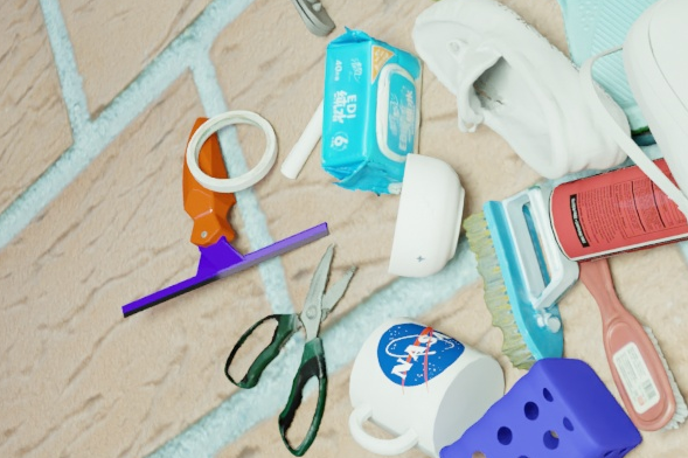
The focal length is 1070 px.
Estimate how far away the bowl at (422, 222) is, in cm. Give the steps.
Edge pixels: (436, 158), (418, 277)
Physical size across the line of sight ≈ 10.2 cm
Size in the image = √((436 - 418)² + (277 - 158)²) = 120 px
Distance from the camera = focal length · physical size / size in the image = 1070 · 10.2 / 120 = 91.0 cm
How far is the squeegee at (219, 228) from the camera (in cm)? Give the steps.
Edge pixels: (122, 308), (327, 224)
Physical size across the line of sight ≈ 22.9 cm
Size in the image = √((327 - 122)² + (308 - 224)²) = 222 px
Distance from the camera = focal length · physical size / size in the image = 1070 · 22.9 / 222 = 110.4 cm
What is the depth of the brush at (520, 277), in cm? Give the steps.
Edge pixels: (504, 199), (557, 357)
Physical size across the line of sight ≈ 13.2 cm
Size in the image = √((557 - 504)² + (357 - 199)²) = 167 px
Distance from the camera = focal length · physical size / size in the image = 1070 · 13.2 / 167 = 84.6 cm
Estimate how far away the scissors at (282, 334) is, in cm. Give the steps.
Edge pixels: (236, 386), (356, 268)
Physical size across the line of sight ≈ 16.3 cm
Size in the image = √((356 - 236)² + (386 - 268)²) = 168 px
Distance from the camera = focal length · physical size / size in the image = 1070 · 16.3 / 168 = 103.8 cm
